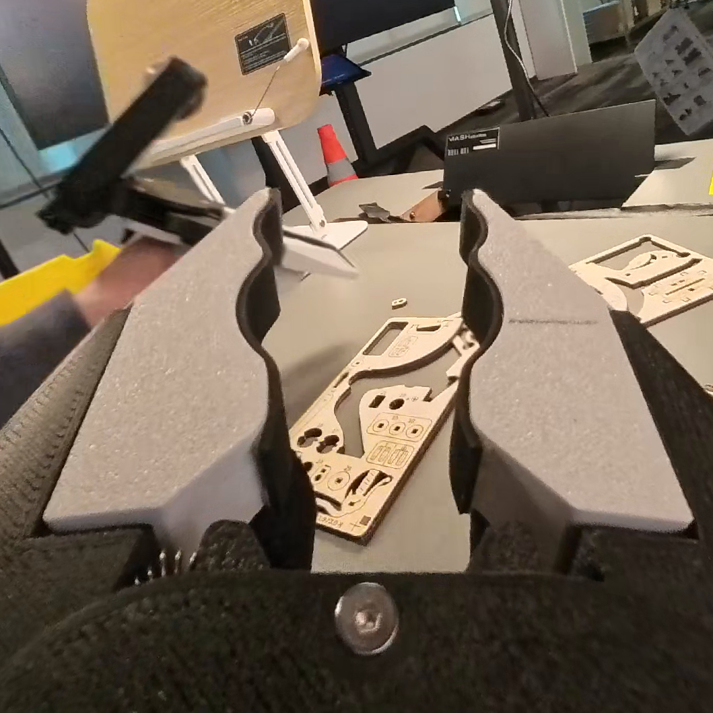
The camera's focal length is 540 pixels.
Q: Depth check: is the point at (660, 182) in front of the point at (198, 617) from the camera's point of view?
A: no
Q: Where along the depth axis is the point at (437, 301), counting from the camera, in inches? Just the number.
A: 16.2
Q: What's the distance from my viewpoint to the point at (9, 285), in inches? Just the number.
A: 20.4
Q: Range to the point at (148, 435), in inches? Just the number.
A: 3.0
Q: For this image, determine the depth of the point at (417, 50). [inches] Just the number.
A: 150.1
